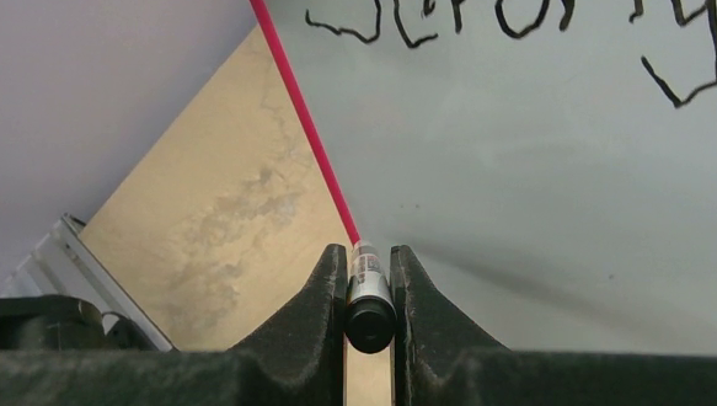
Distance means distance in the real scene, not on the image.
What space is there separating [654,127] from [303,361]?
16.1cm

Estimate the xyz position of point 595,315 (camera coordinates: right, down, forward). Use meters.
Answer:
(0.114, 0.054, 0.253)

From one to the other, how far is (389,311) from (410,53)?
0.405 feet

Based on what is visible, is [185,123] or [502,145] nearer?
[502,145]

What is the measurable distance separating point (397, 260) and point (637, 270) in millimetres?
145

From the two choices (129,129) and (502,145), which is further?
(129,129)

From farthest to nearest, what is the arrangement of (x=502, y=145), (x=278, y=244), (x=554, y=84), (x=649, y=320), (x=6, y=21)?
1. (x=6, y=21)
2. (x=278, y=244)
3. (x=649, y=320)
4. (x=502, y=145)
5. (x=554, y=84)

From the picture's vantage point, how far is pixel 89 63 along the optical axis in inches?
22.25

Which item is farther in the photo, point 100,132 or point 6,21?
point 100,132

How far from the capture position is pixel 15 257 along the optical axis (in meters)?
0.60

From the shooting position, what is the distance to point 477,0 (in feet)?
0.59

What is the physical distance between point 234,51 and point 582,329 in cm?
55.1

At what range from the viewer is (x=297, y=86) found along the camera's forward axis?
24.1 cm

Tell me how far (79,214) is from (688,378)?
0.68 m

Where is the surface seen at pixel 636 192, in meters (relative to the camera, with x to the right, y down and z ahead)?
(0.106, -0.004, 0.200)

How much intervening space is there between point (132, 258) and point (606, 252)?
456 mm

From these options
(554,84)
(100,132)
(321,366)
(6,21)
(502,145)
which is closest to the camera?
(321,366)

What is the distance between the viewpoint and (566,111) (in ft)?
0.63

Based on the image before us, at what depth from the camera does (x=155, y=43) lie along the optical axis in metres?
0.60

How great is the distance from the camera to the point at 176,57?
62.6 centimetres

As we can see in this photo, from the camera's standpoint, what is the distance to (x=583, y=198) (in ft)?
0.70

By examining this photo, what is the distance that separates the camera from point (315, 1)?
0.21 m

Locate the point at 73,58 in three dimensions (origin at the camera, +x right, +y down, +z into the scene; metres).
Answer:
(-0.292, -0.148, 0.552)
